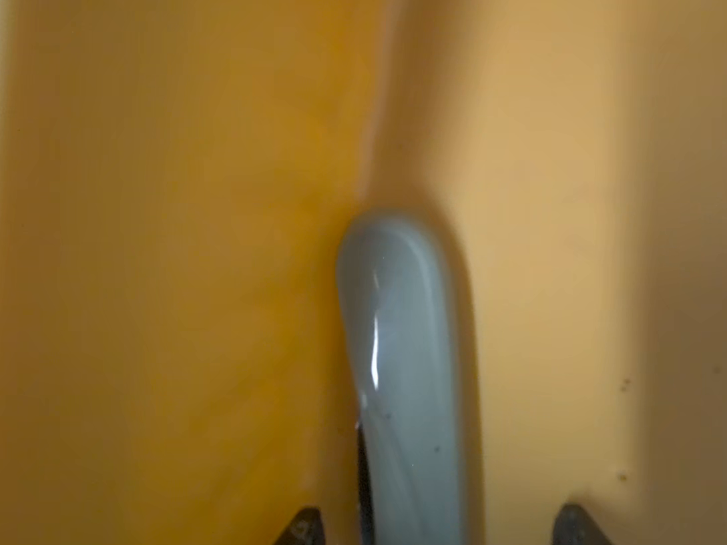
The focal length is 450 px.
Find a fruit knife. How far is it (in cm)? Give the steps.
Position in the image: (403, 382)
Edges: (359, 453), (465, 444)
Apparent span = sqrt((465 - 359)^2 + (453 - 444)^2) = 106 px
Real span ≈ 2.2 cm
Depth = focal length * real span / apparent span = 450 * 2.2 / 106 = 9.3 cm
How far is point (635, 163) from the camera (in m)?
0.088
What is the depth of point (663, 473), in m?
0.094
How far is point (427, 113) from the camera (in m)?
0.090
